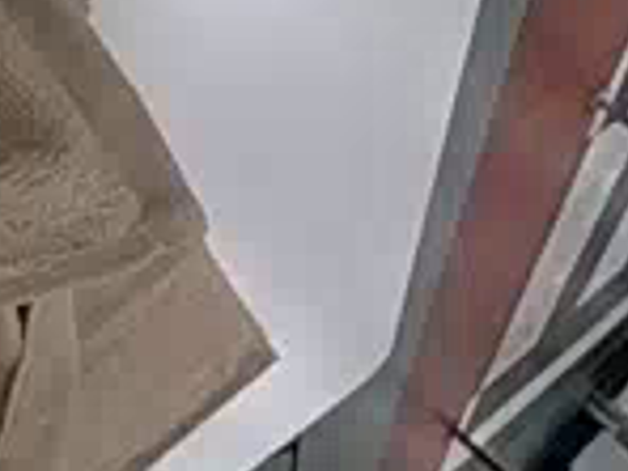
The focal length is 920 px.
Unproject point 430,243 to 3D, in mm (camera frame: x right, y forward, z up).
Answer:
(422, 3376, -27)

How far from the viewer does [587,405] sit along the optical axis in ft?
30.745

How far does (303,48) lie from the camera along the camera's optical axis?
0.543 metres

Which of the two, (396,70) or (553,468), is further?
(553,468)

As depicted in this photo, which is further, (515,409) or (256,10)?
(515,409)

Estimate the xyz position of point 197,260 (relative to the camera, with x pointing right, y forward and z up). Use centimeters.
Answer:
(-7.7, 60.6, -1.6)

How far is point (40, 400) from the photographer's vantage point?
56.9 centimetres

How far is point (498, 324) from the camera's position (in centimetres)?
488.6

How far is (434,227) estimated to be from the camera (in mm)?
3290

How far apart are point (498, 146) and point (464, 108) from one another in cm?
45.2

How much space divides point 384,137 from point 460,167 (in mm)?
2453

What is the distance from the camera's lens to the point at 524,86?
3036mm

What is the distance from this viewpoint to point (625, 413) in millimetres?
8690

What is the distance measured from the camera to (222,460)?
0.905m

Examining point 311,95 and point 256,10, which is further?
point 311,95

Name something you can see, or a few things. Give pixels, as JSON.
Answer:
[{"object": "cloth", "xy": [112, 167]}]

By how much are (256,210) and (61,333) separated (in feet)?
0.525

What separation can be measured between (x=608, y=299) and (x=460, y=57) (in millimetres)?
6201
